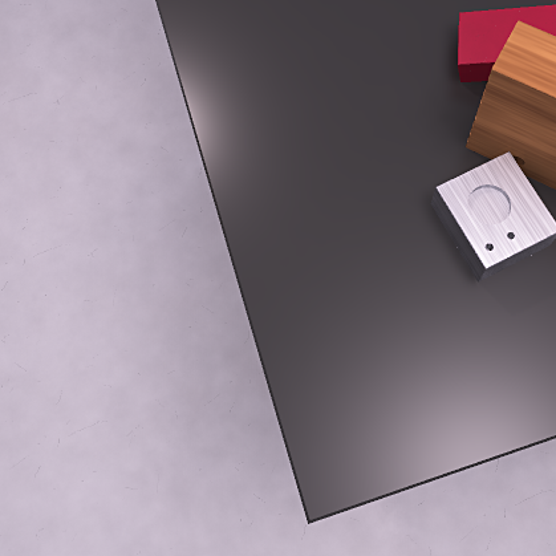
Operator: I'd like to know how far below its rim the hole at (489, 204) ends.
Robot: 0.2in
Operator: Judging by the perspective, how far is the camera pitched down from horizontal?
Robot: 73 degrees
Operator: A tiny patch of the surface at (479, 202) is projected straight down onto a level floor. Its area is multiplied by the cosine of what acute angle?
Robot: 0 degrees
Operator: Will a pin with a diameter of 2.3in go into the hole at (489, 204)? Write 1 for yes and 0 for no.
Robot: 0
